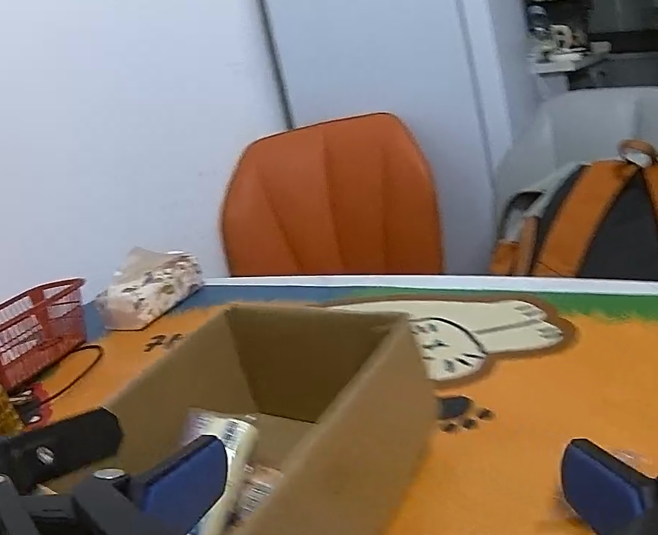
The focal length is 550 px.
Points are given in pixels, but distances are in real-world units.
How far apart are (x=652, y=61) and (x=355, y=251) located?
2.53m

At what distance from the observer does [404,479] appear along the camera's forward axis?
302 millimetres

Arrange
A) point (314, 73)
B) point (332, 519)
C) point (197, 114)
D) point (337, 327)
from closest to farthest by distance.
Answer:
point (332, 519)
point (337, 327)
point (197, 114)
point (314, 73)

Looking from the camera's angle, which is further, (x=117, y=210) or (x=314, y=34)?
(x=314, y=34)

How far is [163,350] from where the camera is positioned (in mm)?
639

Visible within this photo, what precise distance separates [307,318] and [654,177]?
2.024 feet

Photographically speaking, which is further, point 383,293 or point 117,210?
point 117,210

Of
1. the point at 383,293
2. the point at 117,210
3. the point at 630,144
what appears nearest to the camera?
the point at 383,293

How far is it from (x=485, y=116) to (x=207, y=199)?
0.63 meters

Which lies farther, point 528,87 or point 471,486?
point 528,87

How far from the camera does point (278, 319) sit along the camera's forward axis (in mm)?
388

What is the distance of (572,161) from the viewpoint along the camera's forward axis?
86.6 centimetres

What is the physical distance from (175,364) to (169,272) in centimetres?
42.1

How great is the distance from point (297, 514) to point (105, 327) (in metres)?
0.61

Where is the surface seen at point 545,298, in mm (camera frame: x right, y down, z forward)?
(216, 30, 526)

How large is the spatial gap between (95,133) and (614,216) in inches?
35.68

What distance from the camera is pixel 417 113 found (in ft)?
3.91

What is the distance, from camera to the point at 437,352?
0.48 meters

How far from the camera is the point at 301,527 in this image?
0.726 ft

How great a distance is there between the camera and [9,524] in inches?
2.68

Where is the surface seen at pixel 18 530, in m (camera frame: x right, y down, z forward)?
(-0.048, 0.038, 0.067)

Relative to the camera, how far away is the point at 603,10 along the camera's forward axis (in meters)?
2.70

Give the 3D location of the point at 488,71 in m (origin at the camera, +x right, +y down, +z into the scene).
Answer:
(0.325, -0.418, 1.081)
